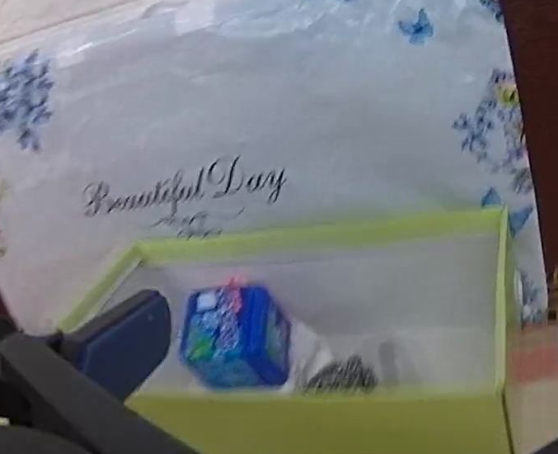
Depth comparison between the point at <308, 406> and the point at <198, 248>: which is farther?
I think the point at <198, 248>.
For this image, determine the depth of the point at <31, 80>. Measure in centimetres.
The camera is 43.7 cm from the point at <31, 80>.
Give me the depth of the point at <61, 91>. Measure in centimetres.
43.2 cm, roughly.
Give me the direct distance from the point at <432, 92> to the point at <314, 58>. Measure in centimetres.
Somewhere around 7.4 cm.
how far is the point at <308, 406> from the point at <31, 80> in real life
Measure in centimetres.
About 32.7 cm, straight-line.
